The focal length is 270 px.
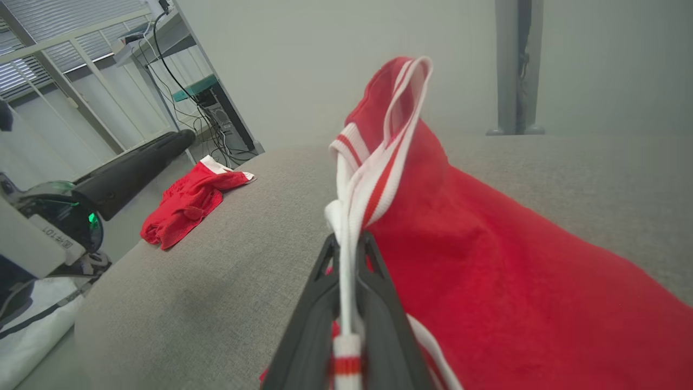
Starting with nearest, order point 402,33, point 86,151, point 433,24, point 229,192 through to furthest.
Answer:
1. point 229,192
2. point 433,24
3. point 402,33
4. point 86,151

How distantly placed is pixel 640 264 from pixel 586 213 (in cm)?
5.3

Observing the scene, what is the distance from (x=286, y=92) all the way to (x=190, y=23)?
0.439 meters

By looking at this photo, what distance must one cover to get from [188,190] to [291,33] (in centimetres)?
56.1

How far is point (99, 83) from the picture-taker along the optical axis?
237.2 cm

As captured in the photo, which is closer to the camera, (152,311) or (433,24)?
(152,311)

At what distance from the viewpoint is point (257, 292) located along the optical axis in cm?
25.4

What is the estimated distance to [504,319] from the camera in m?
0.152

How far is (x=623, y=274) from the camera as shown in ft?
0.492

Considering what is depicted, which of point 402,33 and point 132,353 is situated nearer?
point 132,353

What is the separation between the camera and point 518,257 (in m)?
0.174

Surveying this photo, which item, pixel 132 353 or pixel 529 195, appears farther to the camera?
pixel 132 353

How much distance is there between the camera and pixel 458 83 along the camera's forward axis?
22.90 inches

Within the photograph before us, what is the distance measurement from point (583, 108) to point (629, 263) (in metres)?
0.496

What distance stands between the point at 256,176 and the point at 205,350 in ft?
1.091

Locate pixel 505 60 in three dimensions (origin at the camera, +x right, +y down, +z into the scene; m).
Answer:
(0.310, -0.305, 0.511)

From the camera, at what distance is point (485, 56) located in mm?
521

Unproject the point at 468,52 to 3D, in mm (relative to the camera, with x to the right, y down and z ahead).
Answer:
(246, -333, 533)

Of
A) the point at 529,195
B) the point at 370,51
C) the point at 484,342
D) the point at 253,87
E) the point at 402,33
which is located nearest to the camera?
the point at 484,342

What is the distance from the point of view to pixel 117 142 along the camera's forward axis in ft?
8.471

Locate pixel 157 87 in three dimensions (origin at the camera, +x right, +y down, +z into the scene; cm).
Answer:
(-123.1, -84.3, 170.9)

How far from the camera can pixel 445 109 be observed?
0.637 m

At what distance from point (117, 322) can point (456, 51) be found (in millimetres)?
722
